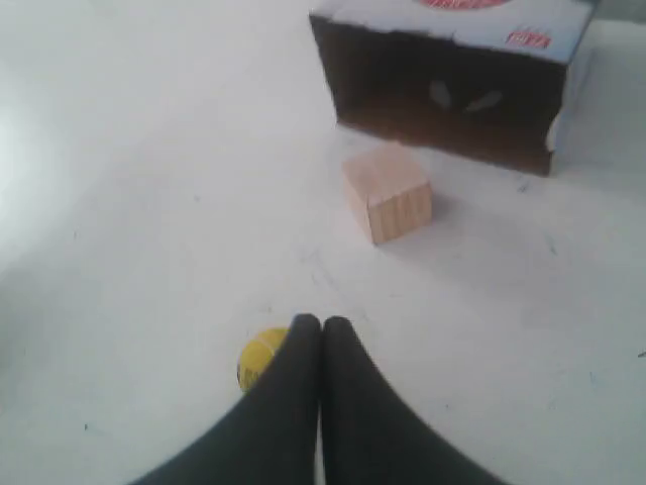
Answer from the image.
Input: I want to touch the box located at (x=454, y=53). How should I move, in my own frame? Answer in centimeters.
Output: right 11.7, up 5.7 and forward 34.2
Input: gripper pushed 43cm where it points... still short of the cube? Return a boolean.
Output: false
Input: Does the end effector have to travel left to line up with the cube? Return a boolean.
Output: false
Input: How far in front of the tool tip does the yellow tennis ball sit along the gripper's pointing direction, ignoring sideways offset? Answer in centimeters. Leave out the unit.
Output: 20.0
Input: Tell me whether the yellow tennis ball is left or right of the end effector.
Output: left
